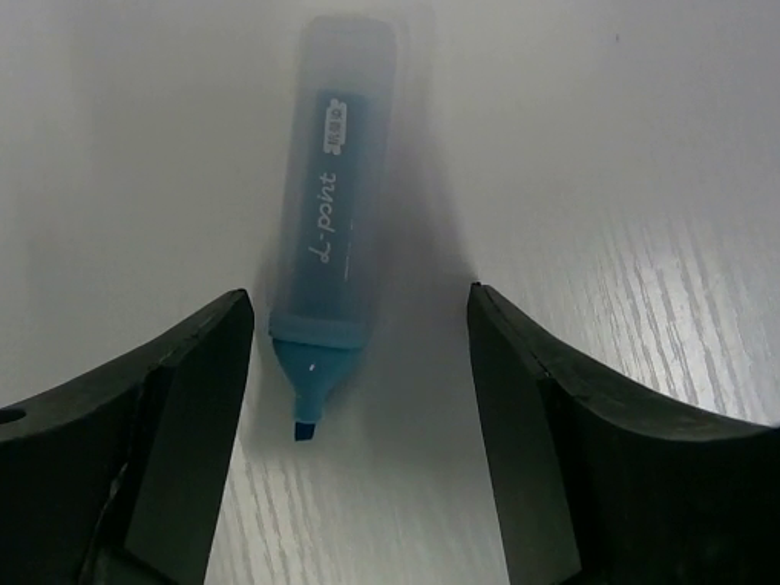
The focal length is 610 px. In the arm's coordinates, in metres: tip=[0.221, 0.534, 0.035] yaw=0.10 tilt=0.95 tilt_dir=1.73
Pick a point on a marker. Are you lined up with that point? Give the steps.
Marker: pixel (324, 294)
Where the gripper would land, going straight down: (358, 299)
Gap right in the picture: about -0.008 m
Gap up in the picture: about 0.002 m
Picture right, in the arm's axes = (cos(yaw), sin(yaw)) = (cos(0.10), sin(0.10)) = (0.995, 0.100)
Picture up, in the arm's axes = (-sin(yaw), cos(yaw)) = (-0.100, 0.995)
Move = gap right * picture right + gap up * picture up = -0.008 * (0.995, 0.100) + 0.002 * (-0.100, 0.995) = (-0.008, 0.001) m
Target = tip + move = (0.221, 0.534) + (-0.008, 0.001) = (0.213, 0.535) m
Length of the move = sqrt((-0.008)^2 + 0.001^2) = 0.008 m
Lined up (within 0.02 m)? 0.008 < 0.02, so yes
